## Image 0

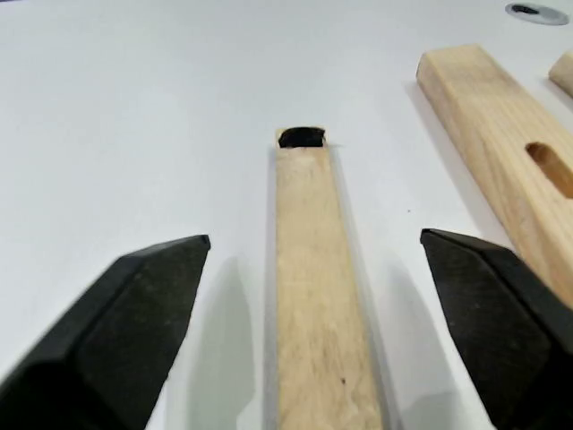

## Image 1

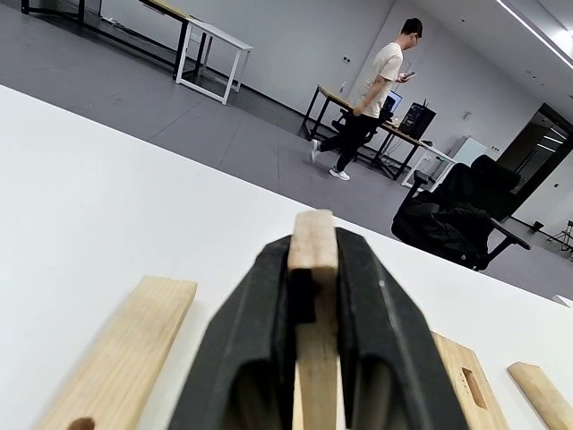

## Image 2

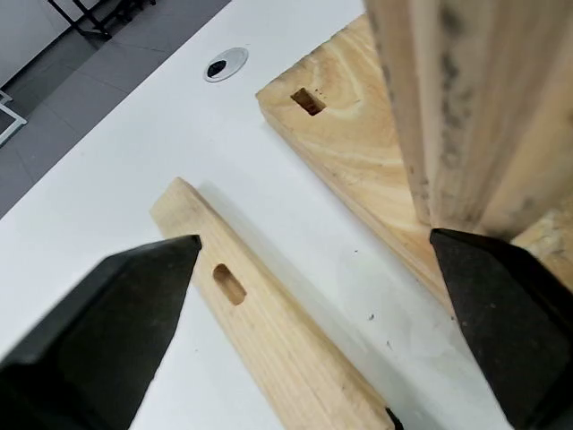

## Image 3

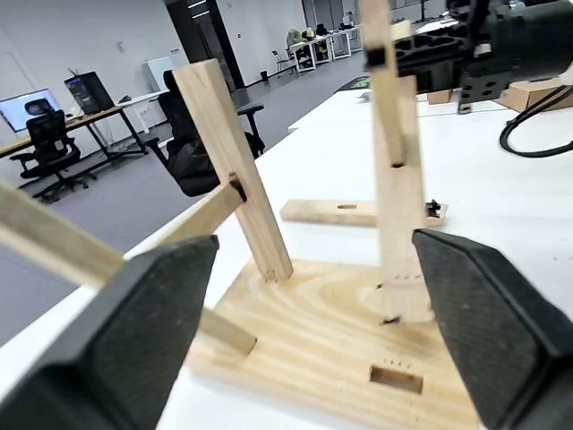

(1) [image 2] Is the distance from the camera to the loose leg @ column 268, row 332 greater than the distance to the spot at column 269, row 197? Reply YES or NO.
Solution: NO
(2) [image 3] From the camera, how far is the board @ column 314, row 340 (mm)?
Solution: 235
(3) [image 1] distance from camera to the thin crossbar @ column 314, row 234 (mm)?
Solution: 82
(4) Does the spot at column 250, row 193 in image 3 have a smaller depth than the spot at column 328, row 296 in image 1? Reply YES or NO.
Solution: NO
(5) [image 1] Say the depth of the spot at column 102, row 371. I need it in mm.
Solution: 151
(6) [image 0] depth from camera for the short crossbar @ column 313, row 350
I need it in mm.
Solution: 83
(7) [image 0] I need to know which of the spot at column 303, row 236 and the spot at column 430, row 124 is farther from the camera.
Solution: spot at column 430, row 124
